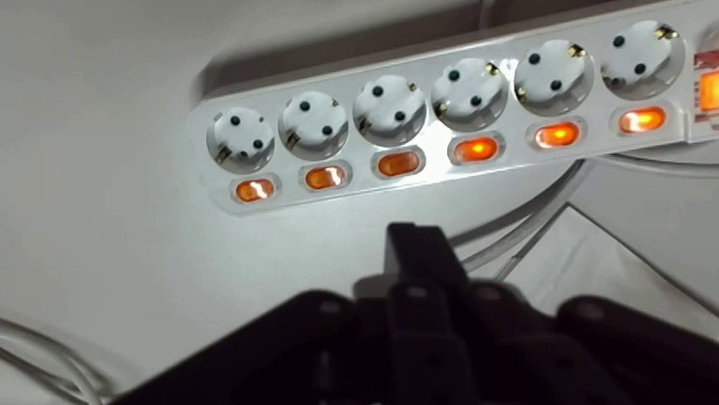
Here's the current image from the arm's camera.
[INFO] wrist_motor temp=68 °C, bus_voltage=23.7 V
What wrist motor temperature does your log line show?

68 °C

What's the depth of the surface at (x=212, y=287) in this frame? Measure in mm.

Close to 425 mm.

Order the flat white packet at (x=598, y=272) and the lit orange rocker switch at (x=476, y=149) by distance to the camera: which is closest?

The lit orange rocker switch, by the look of it.

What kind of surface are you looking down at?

I'm looking at a plain, pale surface with some cables lying on it.

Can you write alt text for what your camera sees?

A dark robot gripper in front of a white power strip with a row of sockets and orange switches, some of them glowing.

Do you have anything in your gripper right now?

No, my gripper doesn't appear to be holding anything.

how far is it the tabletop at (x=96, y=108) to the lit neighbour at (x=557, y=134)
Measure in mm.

My estimate is 271 mm.

